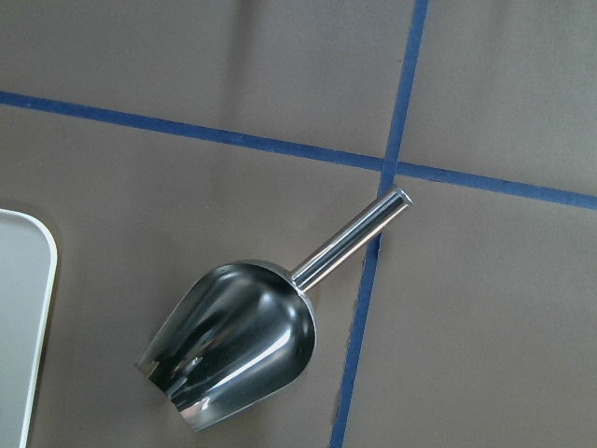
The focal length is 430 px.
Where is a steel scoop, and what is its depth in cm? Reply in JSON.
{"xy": [237, 340], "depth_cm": 30.8}
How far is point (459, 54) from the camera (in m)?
0.327
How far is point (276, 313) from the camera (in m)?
0.300
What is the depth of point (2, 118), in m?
0.342
